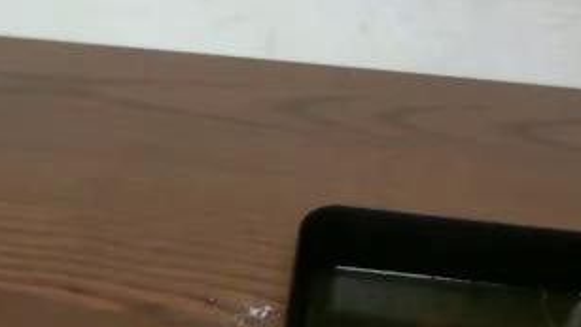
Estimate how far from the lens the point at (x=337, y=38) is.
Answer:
~590 mm
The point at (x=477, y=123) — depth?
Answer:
~524 mm
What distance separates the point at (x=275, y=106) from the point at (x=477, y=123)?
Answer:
~174 mm
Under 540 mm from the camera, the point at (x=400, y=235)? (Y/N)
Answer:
Y
